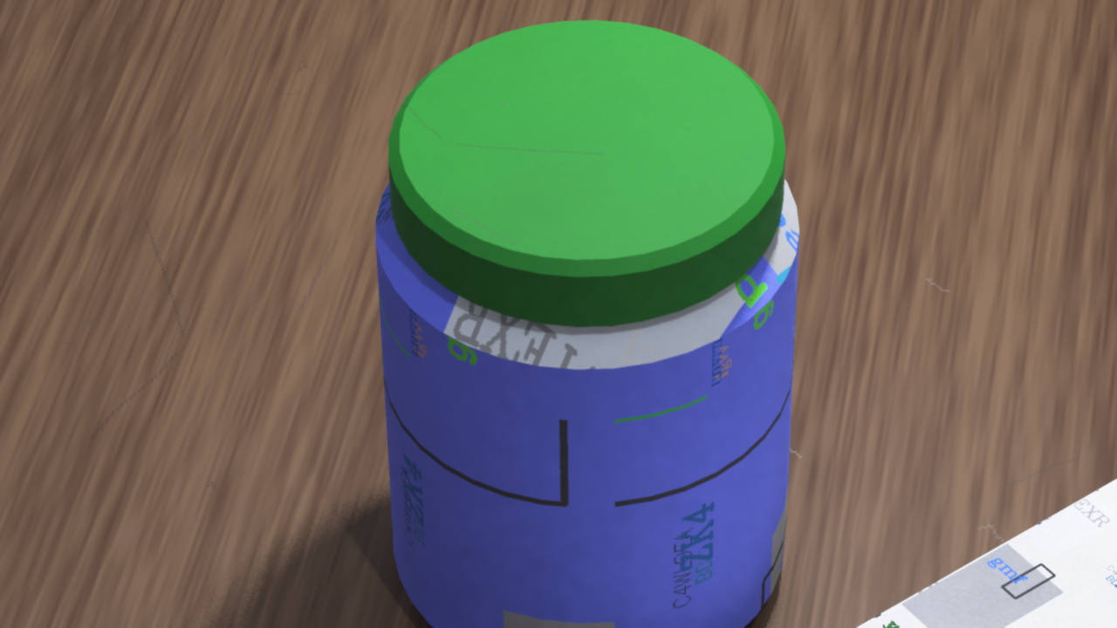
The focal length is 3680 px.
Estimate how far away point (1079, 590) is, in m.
0.674
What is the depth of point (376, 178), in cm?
77.8
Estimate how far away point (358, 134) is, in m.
0.789
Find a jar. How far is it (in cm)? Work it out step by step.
Location: (587, 333)
Endpoints: (380, 324), (794, 324)
Size in pixels = 794 - 380 = 414 px
Physical size ≈ 7.2 cm
Depth = focal length * physical size / size in pixels = 3680 * 7.2 / 414 = 64.0 cm
